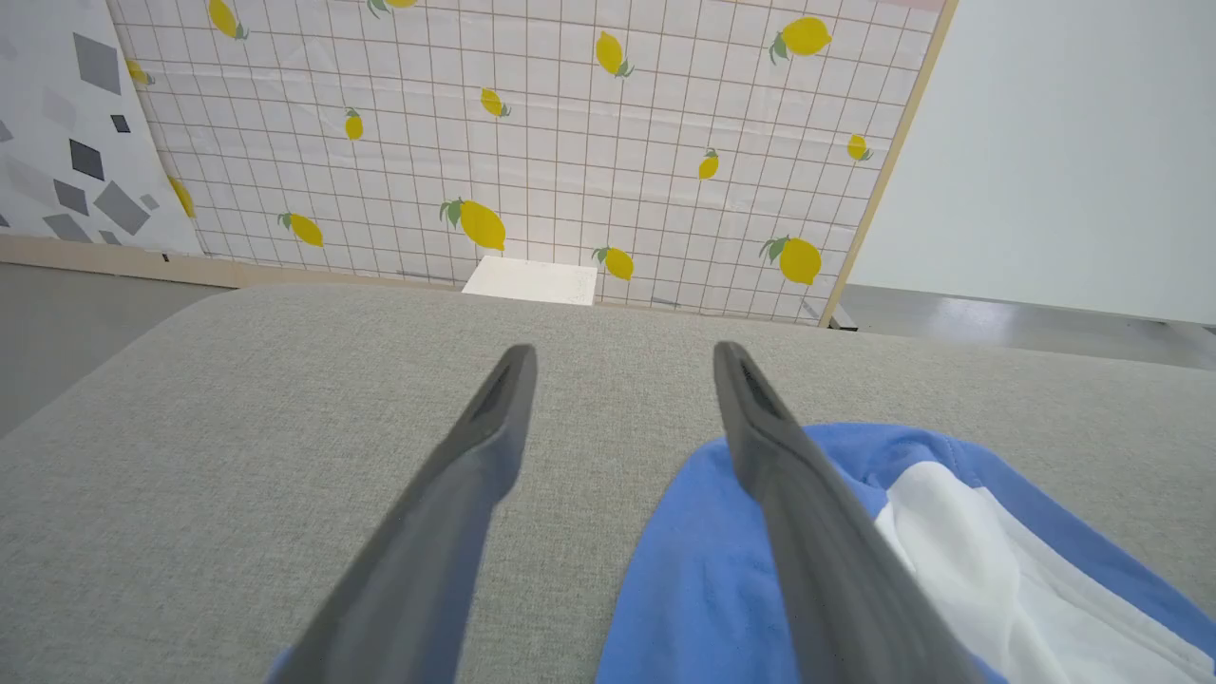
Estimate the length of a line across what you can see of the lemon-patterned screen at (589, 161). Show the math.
Actual size ≈ 127.2 cm
Edge pixels: (162, 161), (890, 161)
Size in pixels = 890 − 162 = 728 px
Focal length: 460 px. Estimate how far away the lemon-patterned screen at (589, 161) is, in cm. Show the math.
Depth = focal length × actual size ÷ size in pixels = 460 × 127.2 ÷ 728 = 80.4 cm
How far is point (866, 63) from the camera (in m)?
0.68
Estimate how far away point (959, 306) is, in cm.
116.5
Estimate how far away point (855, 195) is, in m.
0.79
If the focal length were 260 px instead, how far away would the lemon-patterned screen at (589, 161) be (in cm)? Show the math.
Depth = focal length × actual size ÷ size in pixels = 260 × 127.2 ÷ 728 = 45.4 cm
